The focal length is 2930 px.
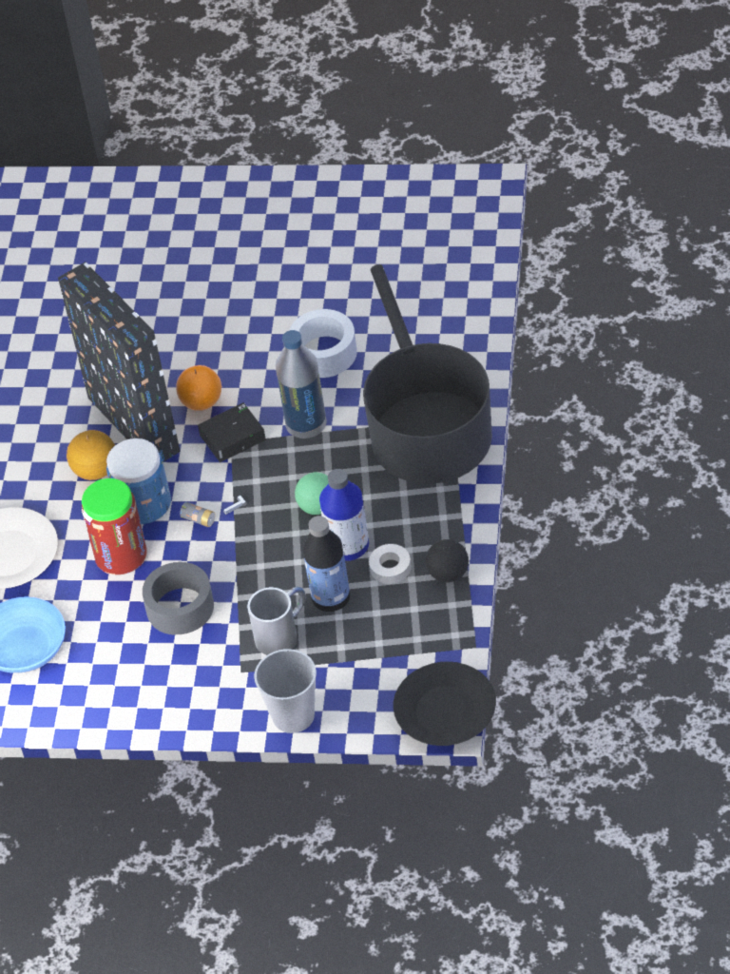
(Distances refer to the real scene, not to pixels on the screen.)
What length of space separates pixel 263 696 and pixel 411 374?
689mm

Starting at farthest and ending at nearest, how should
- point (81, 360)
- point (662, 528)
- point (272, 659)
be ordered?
point (662, 528) > point (81, 360) > point (272, 659)

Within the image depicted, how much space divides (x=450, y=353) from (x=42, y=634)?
0.79 metres

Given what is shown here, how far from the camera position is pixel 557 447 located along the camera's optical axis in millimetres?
5480

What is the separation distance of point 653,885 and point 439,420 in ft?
2.81

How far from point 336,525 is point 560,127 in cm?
179.7

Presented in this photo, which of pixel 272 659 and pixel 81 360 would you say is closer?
pixel 272 659

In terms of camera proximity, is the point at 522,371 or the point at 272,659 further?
the point at 522,371

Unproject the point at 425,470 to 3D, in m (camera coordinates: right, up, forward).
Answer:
(0.095, 0.026, 4.609)

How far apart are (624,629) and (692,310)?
781 millimetres

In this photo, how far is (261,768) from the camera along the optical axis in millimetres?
5076

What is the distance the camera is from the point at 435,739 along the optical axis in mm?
4302

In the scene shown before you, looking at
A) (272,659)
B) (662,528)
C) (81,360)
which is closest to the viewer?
(272,659)

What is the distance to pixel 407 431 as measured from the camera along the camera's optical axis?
4705 millimetres

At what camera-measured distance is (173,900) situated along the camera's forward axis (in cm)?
492.0

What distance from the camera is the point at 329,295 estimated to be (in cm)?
492.2

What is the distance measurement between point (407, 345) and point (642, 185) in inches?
54.31

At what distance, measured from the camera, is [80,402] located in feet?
15.81

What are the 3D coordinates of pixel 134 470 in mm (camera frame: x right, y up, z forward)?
(-359, 26, 4558)

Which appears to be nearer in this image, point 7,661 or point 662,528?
point 7,661

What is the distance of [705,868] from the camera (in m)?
4.86

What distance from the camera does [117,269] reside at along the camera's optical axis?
5.01 meters

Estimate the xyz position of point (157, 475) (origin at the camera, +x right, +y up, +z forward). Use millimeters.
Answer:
(-324, 19, 4573)
